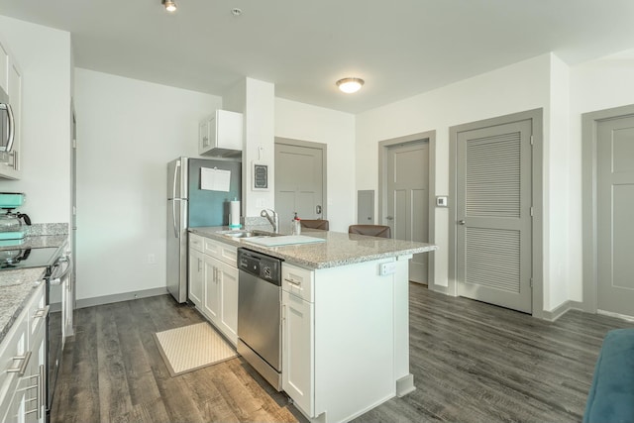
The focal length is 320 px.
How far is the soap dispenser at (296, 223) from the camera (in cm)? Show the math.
Endpoints: (295, 211), (296, 235)
Actual span ≈ 20.3 cm
Span in the image = √((296 − 295)² + (235 − 211)²) = 24 px
Distance from the camera = focal length × actual span / span in the image = 320 × 20.3 / 24 = 270.7 cm
